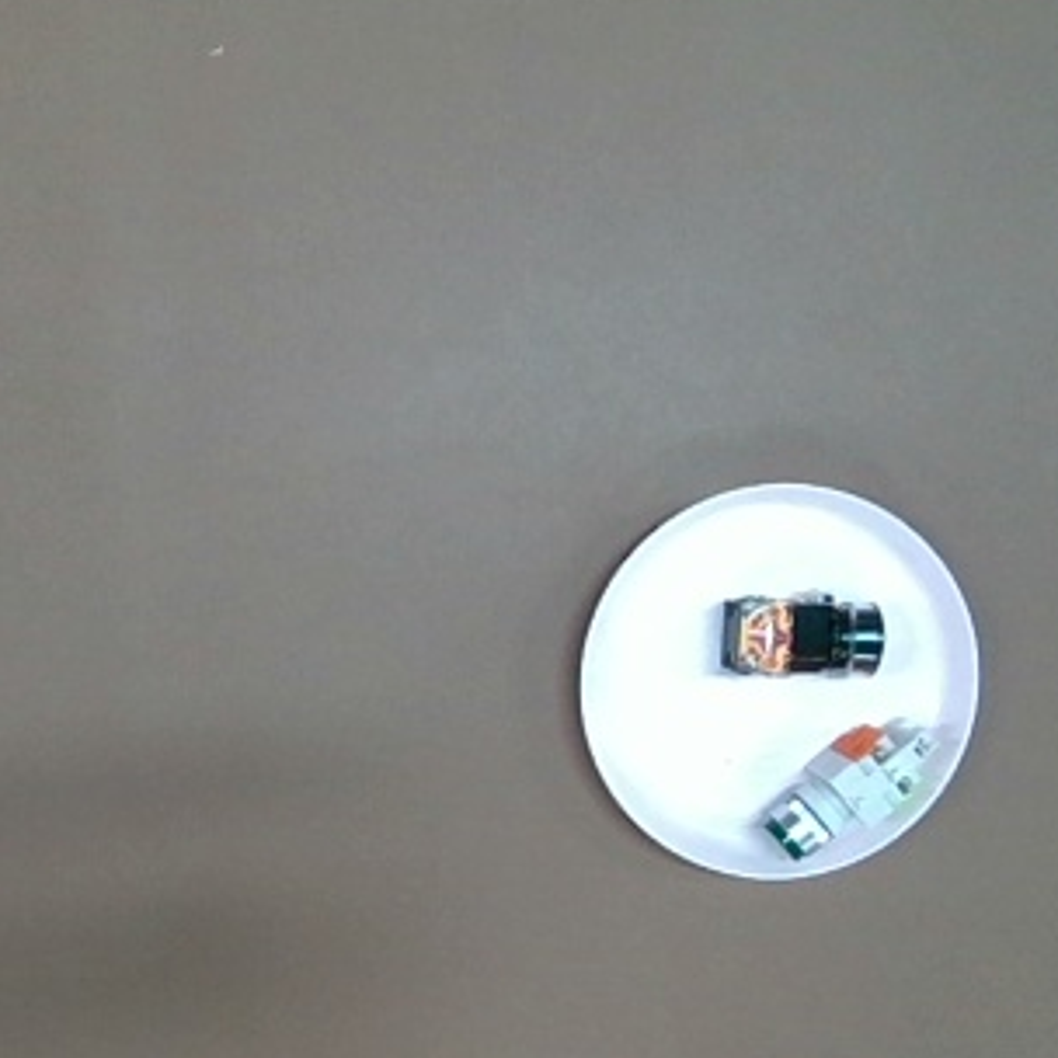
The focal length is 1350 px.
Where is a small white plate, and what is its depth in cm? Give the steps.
Position in the image: (697, 743)
Edge pixels: (582, 682), (979, 682)
Span in pixels = 979 - 582 = 397 px
Actual span ≈ 18.7 cm
Distance = focal length · actual span / span in pixels = 1350 · 18.7 / 397 = 63.6 cm
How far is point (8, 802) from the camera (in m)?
0.652
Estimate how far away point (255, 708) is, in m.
0.646
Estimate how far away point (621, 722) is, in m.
0.637
